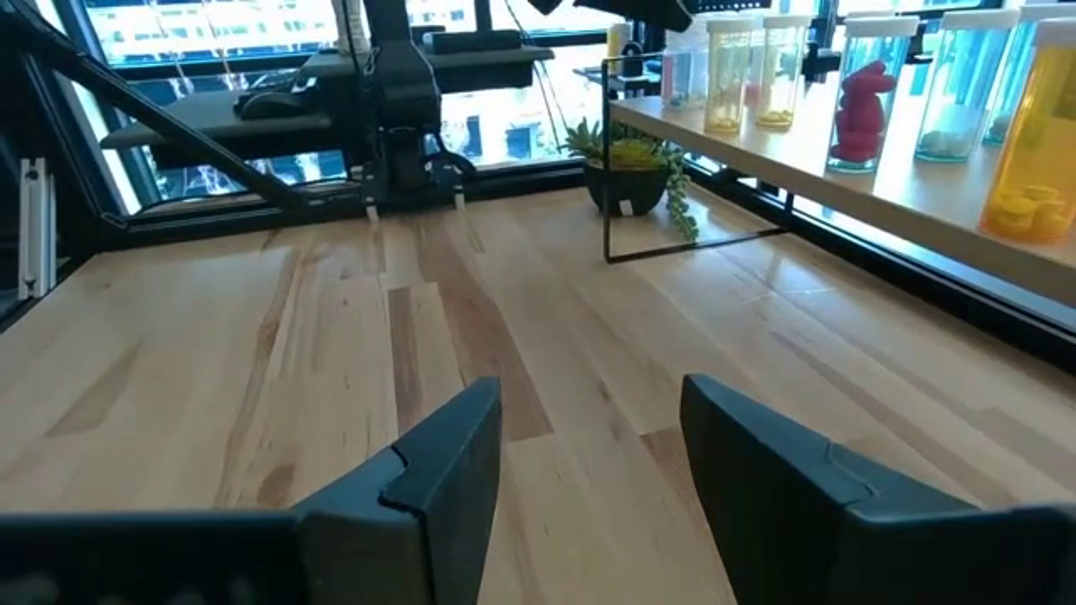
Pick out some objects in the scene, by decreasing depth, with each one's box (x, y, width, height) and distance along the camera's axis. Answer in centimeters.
- black computer mouse: [239, 91, 70, 28]; 95.0 cm
- green potted plant: [563, 119, 135, 123]; 59.5 cm
- clear plastic jar: [755, 15, 57, 113]; 31.8 cm
- clear plastic jar: [704, 15, 53, 118]; 30.8 cm
- red gummy bear: [831, 145, 45, 18]; 24.2 cm
- red gummy bear: [834, 109, 20, 30]; 23.9 cm
- red gummy bear: [839, 131, 42, 25]; 23.9 cm
- red gummy bear: [846, 94, 38, 40]; 23.3 cm
- clear plastic jar: [915, 8, 104, 155]; 23.2 cm
- red gummy bear: [842, 72, 54, 24]; 23.0 cm
- clear plastic jar: [827, 17, 91, 156]; 22.5 cm
- wooden shelf: [612, 84, 464, 222]; 20.1 cm
- clear plastic jar: [980, 18, 96, 224]; 16.7 cm

